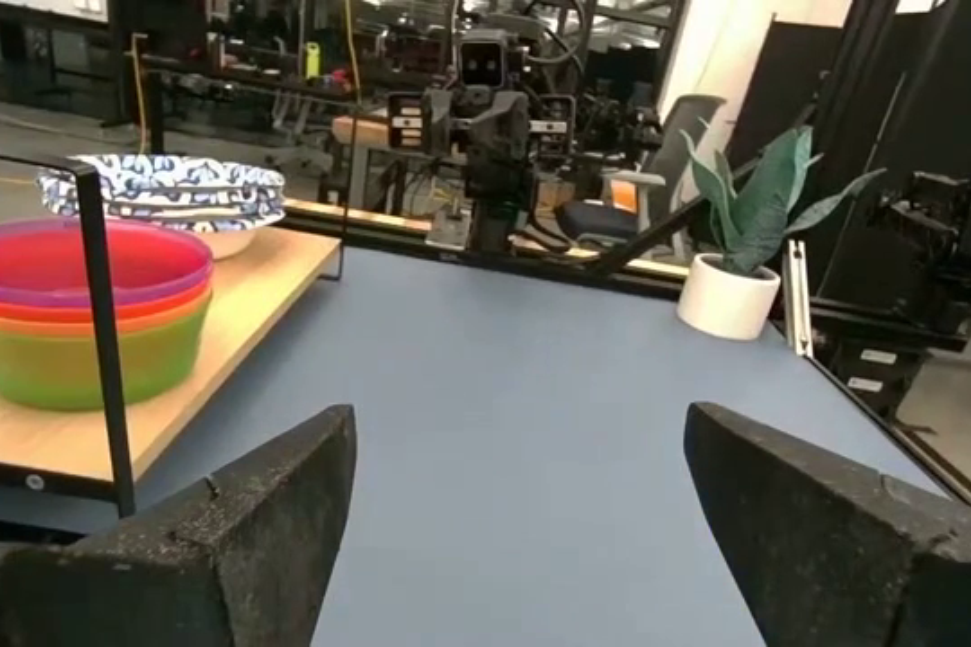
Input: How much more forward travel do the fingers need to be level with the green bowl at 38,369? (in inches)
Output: 6.3 inches.
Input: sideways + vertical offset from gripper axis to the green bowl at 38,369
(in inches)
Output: Left: 8.7 inches; down: 2.3 inches.
